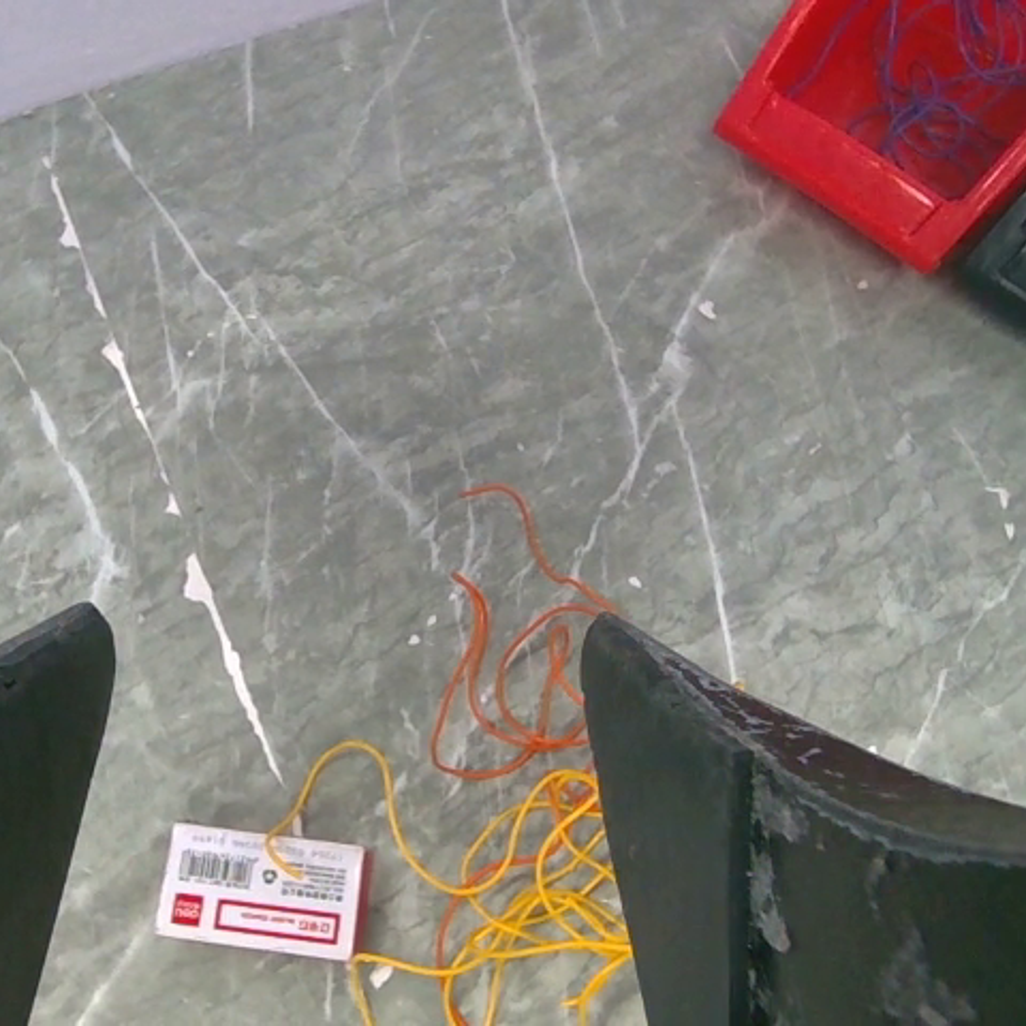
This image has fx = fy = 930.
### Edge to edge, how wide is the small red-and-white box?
About 30 millimeters.

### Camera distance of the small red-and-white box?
About 318 millimeters.

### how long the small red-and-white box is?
About 71 millimeters.

